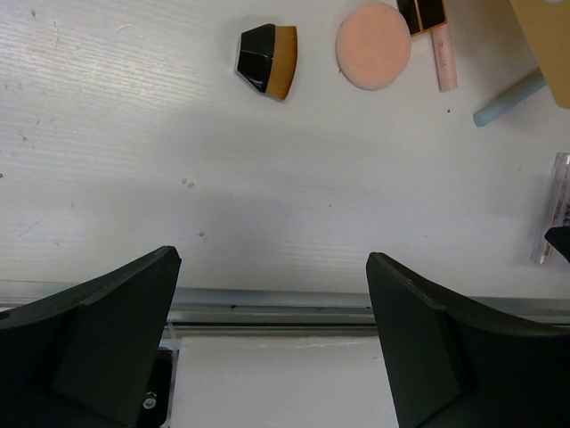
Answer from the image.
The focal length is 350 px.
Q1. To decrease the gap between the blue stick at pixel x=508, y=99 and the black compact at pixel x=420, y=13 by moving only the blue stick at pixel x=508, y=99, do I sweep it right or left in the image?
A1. left

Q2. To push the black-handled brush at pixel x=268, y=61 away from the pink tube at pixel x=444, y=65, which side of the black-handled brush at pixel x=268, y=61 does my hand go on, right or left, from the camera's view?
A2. right

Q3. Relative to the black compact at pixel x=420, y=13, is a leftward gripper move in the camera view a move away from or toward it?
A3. away from

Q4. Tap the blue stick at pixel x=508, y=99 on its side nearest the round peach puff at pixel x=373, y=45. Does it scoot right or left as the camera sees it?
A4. right

